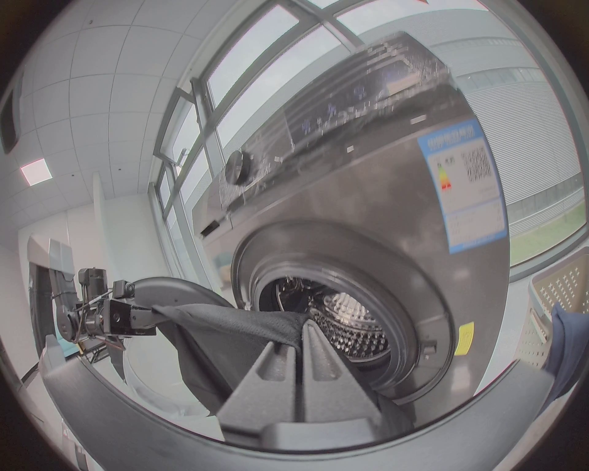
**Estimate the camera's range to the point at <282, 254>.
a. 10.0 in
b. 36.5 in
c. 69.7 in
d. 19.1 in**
a

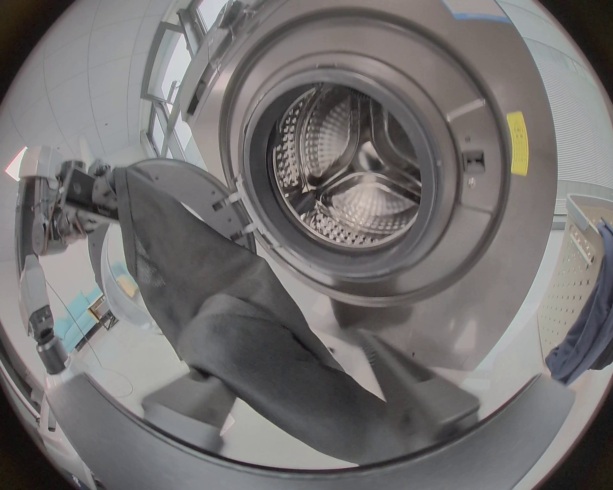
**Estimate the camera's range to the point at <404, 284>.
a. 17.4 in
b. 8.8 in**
b

